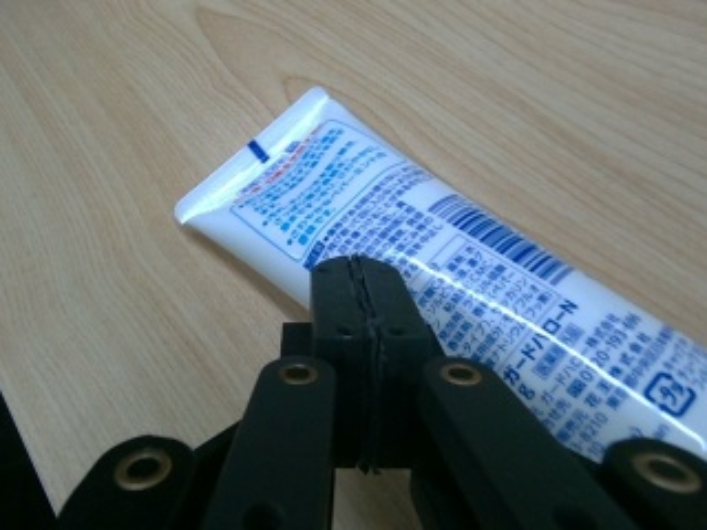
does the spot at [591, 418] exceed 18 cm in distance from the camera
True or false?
false
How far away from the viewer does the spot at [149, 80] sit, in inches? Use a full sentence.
From the lens, the spot at [149, 80] is about 6.8 in away.
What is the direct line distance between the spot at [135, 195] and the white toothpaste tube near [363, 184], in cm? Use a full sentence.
Measured point to point, the spot at [135, 195] and the white toothpaste tube near [363, 184] are 7.7 cm apart.
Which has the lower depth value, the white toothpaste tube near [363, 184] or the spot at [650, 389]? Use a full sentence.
Between the white toothpaste tube near [363, 184] and the spot at [650, 389], the one closer to the camera is the spot at [650, 389].
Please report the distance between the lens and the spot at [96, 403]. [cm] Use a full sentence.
The camera sees the spot at [96, 403] at a depth of 12.7 cm.
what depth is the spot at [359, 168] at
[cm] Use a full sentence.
In this image, the depth of the spot at [359, 168] is roughly 13.9 cm.
